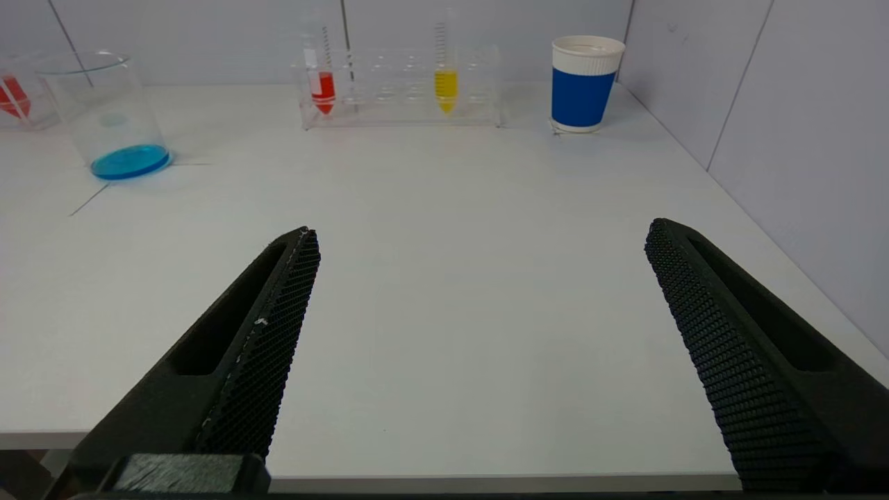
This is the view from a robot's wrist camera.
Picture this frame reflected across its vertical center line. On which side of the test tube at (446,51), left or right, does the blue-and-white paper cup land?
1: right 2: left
2
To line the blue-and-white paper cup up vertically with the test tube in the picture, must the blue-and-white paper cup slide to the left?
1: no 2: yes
2
